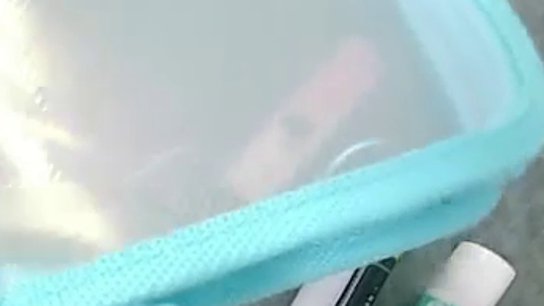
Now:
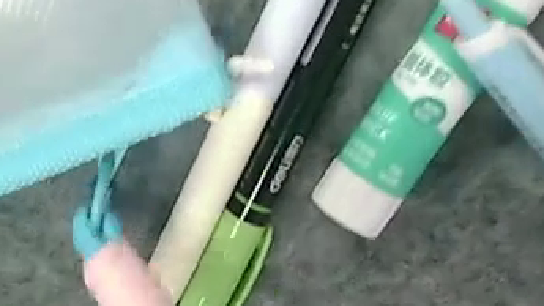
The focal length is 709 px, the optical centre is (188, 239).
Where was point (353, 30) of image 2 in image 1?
out of view
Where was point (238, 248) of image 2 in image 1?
out of view
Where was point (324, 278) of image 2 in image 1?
out of view
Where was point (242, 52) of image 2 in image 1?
out of view
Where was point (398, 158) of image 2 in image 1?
out of view
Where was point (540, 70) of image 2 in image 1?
out of view
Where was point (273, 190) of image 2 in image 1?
out of view
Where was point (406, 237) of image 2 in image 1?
out of view
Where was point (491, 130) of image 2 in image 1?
out of view
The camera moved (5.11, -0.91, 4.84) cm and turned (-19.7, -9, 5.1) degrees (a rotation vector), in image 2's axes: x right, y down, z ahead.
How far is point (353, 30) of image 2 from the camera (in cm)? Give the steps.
In image 1: out of view, so can't triangulate
Depth ≈ 16.7 cm
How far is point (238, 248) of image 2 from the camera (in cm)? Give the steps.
In image 1: out of view, so can't triangulate
Depth ≈ 18.5 cm
